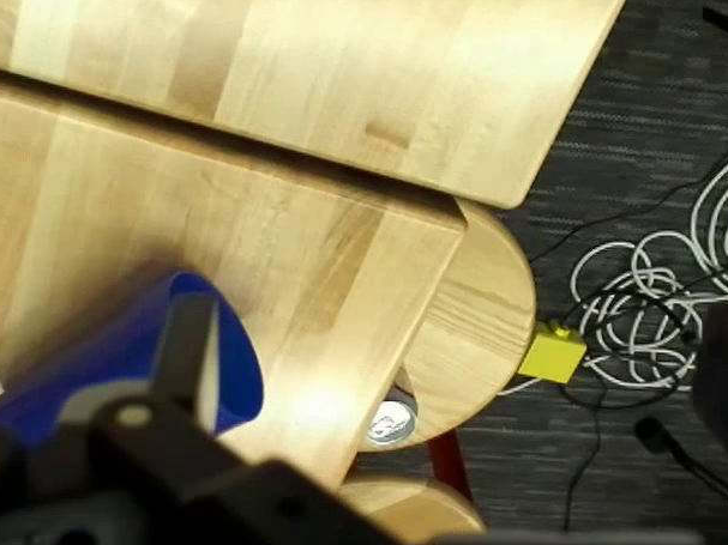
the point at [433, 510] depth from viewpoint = 42.0 in
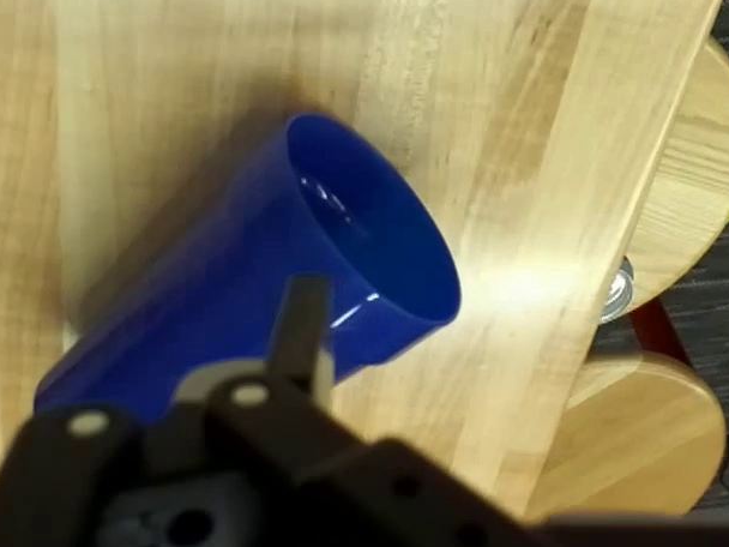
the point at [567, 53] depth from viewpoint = 12.6 in
